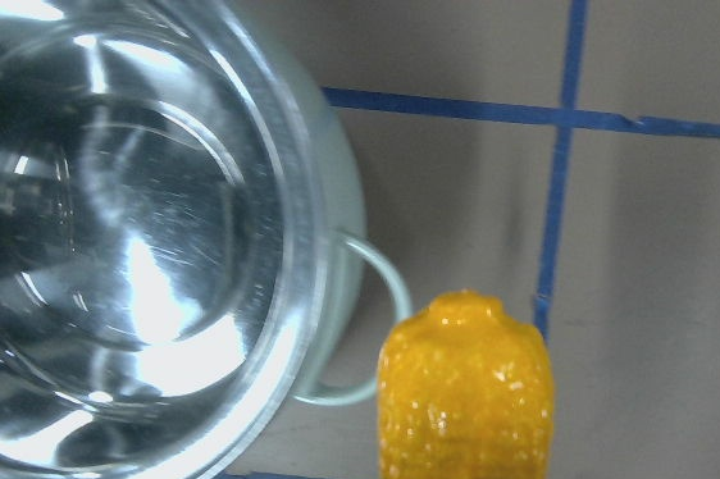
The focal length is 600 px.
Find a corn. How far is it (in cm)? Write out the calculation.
Location: (469, 422)
Edges: (379, 452), (548, 452)
Span in the image = 548 - 379 = 169 px
True span ≈ 4.0 cm
Distance = focal length · true span / span in the image = 600 · 4.0 / 169 = 14.2 cm
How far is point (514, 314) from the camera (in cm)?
34.8
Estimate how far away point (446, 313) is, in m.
0.148
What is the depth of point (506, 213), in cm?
34.0
